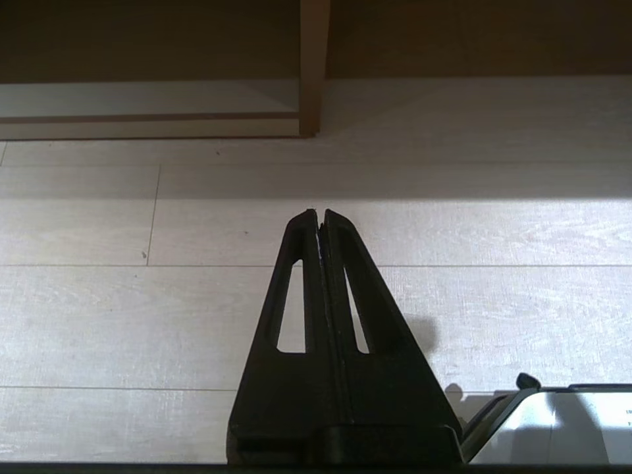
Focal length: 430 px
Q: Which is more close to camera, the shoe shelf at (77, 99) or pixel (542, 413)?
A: Pixel (542, 413)
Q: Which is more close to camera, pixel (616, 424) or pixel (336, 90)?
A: Pixel (616, 424)
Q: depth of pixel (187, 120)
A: 73.4 centimetres
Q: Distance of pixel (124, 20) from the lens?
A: 79.0 centimetres
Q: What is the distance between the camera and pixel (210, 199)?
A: 74.6 centimetres
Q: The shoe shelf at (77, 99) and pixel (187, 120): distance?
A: 20.2 centimetres
